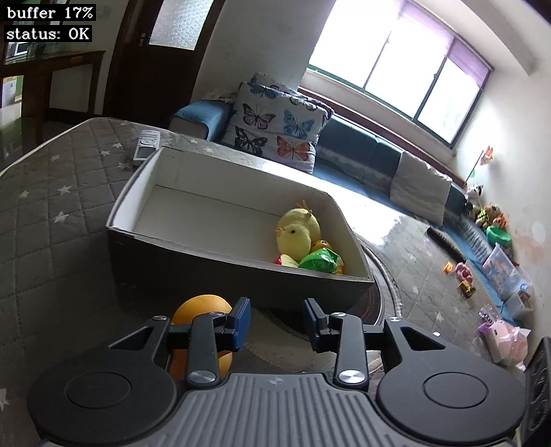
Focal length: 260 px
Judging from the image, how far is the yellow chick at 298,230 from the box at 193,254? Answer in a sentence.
The straight-line distance between the yellow chick at 298,230 and the box at 193,254 is 0.5ft.
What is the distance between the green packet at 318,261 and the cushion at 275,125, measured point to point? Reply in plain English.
Straight-line distance, the green packet at 318,261 to the cushion at 275,125: 4.8ft.
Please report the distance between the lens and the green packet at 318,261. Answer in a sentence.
The green packet at 318,261 sits 0.9ft from the camera.
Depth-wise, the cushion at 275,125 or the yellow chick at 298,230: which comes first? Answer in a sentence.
In the depth comparison of the cushion at 275,125 and the yellow chick at 298,230, the closer one is the yellow chick.
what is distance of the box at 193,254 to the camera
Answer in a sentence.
Measured from the camera, the box at 193,254 is 0.7ft away.
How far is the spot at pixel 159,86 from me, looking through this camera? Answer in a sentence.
In this image, the depth of the spot at pixel 159,86 is roughly 5.7ft.
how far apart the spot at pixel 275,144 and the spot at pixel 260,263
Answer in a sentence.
The distance of the spot at pixel 275,144 from the spot at pixel 260,263 is about 4.7ft.
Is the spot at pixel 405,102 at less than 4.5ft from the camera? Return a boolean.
false
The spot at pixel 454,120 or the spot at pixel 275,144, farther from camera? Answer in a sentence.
In terms of distance to the camera, between the spot at pixel 454,120 and the spot at pixel 275,144 the larger belongs to the spot at pixel 454,120.
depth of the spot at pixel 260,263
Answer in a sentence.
Measured from the camera, the spot at pixel 260,263 is 0.7ft away.
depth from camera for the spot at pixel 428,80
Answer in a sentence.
The depth of the spot at pixel 428,80 is 6.8ft.
